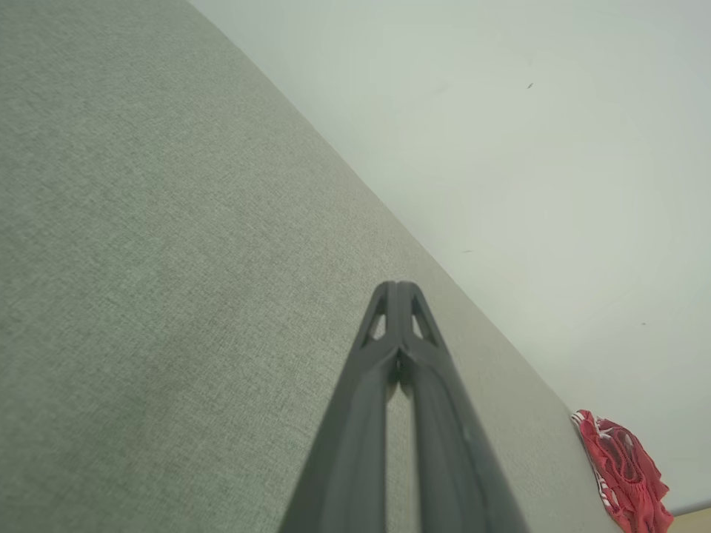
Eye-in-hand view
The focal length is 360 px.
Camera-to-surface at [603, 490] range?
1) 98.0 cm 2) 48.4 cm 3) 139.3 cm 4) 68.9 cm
2

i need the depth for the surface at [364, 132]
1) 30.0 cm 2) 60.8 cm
2

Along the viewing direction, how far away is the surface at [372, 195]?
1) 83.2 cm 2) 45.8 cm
2

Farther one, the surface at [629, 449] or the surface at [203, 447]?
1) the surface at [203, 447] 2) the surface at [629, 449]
2

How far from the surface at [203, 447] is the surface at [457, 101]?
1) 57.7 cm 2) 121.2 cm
1

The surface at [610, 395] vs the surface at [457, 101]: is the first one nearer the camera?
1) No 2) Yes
1

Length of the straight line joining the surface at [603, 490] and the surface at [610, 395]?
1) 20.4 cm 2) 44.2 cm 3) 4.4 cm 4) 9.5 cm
2

